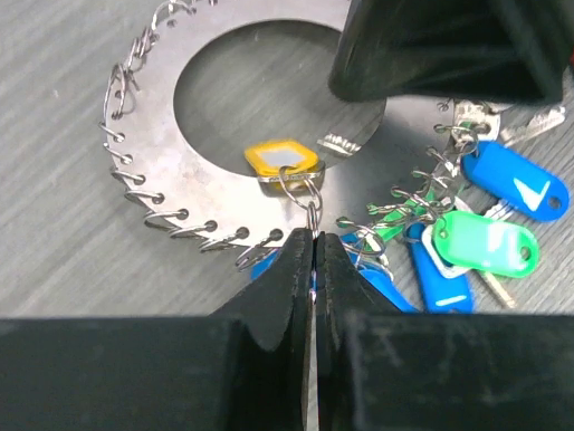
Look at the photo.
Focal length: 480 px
Operator: If the image centre were the origin and the x-axis pointed left, would the green tag @ (482, 243)'s x value be negative or positive?
A. positive
B. negative
Robot: B
Operator: In a vertically flipped version of this photo, is the blue tag @ (499, 171) on the left or right?
A. right
B. left
Robot: A
Operator: Which half, bottom or top, does the green tag @ (482, 243) occupy after the frame is given a three-quarter turn anticlockwise?
A. bottom
B. top
Robot: A
Operator: If paint floods the photo upward from the bottom, does the yellow tag @ (276, 154) stay clear of it longer than the green tag @ (482, 243)?
A. yes
B. no
Robot: A
Operator: Trimming the image from the top edge downward, which of the green tag @ (482, 243) or the yellow tag @ (276, 154) stays visible longer?
A. the green tag
B. the yellow tag
Robot: A
Operator: To separate the yellow tag @ (276, 154) from the blue tag @ (499, 171) by inserting the gripper between them, on which side of the blue tag @ (499, 171) does it enter in the image, right or left?
A. left
B. right
Robot: A
